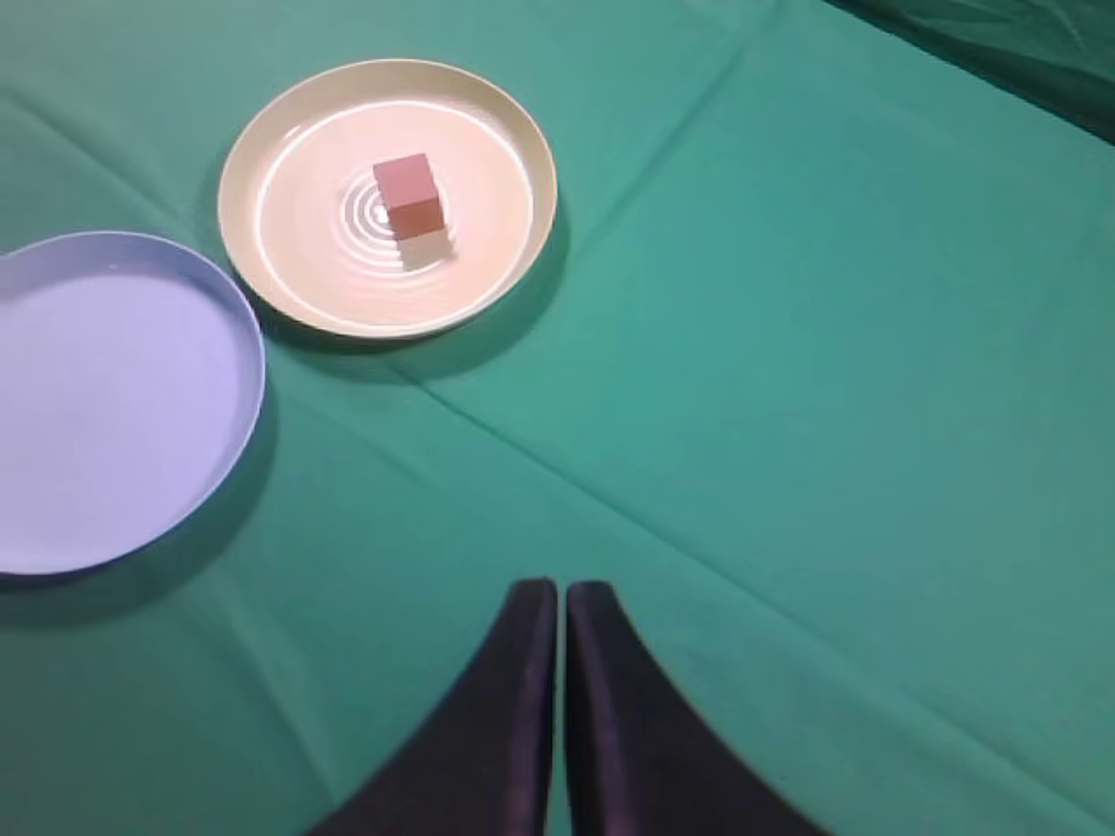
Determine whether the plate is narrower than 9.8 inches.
yes
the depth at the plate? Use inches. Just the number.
19.4
